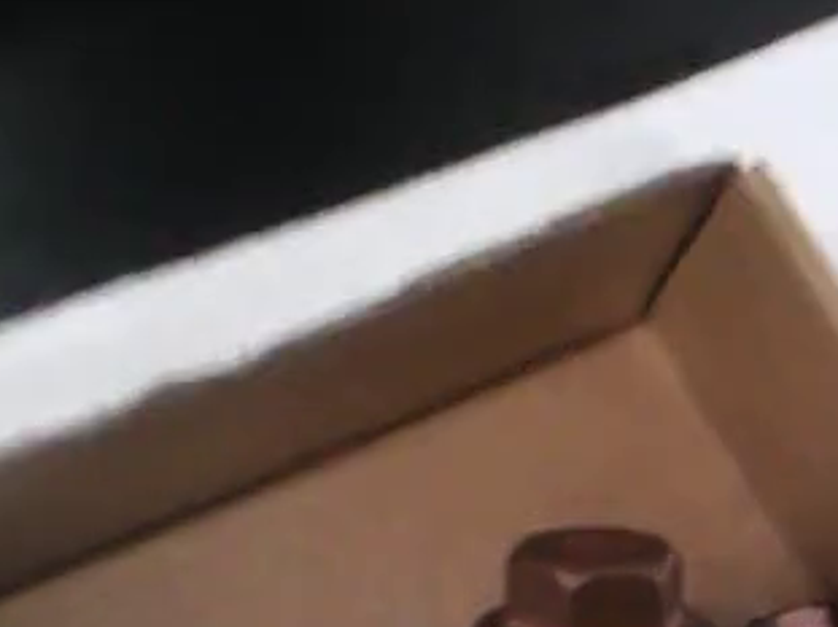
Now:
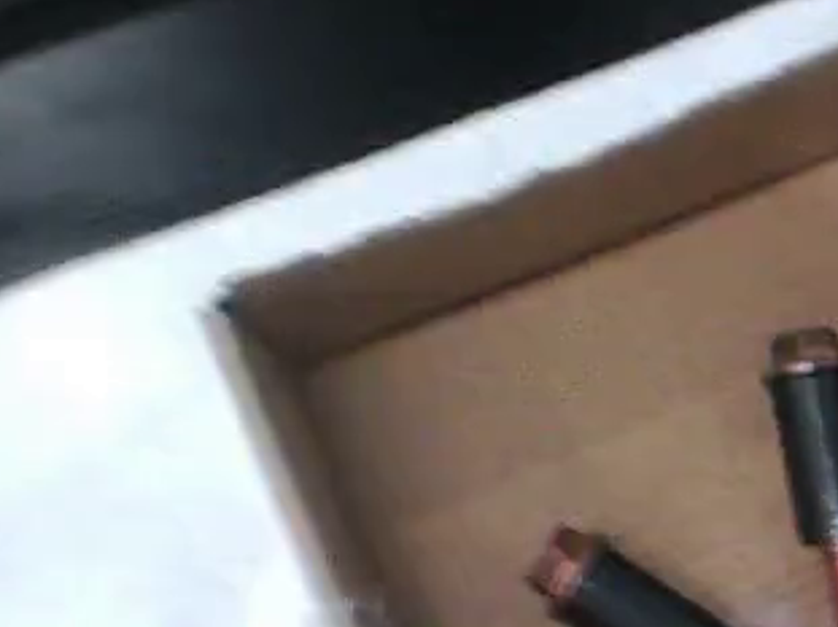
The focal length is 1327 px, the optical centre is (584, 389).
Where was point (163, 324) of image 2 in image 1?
out of view
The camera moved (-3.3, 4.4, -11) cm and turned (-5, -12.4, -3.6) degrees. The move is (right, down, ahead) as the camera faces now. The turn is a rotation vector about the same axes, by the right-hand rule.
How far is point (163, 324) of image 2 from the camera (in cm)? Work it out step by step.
Same point in image 1: out of view, so can't triangulate
Depth ≈ 31.8 cm
